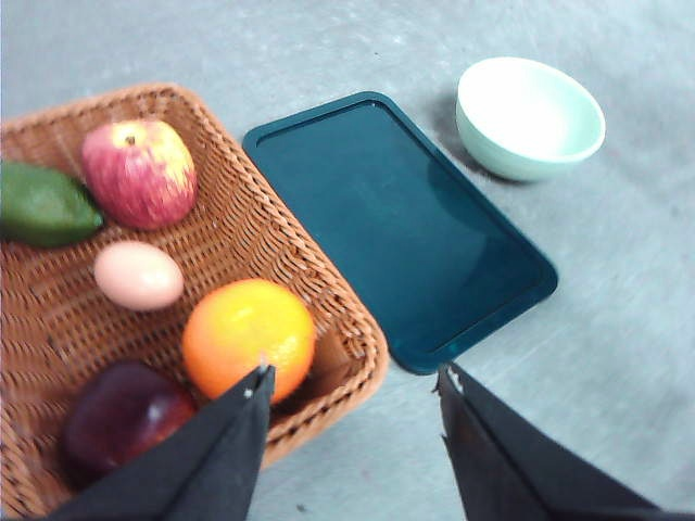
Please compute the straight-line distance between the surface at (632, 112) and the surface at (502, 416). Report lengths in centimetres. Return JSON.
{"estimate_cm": 59.1}
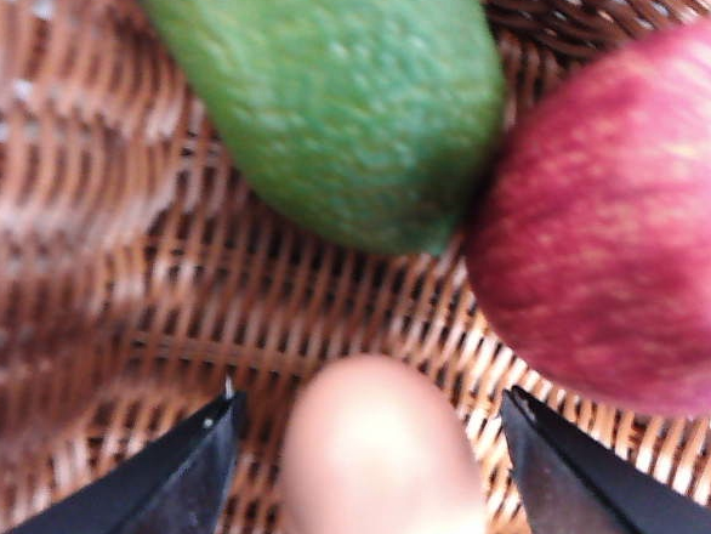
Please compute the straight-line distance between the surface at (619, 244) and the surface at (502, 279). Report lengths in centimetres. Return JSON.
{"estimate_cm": 2.6}
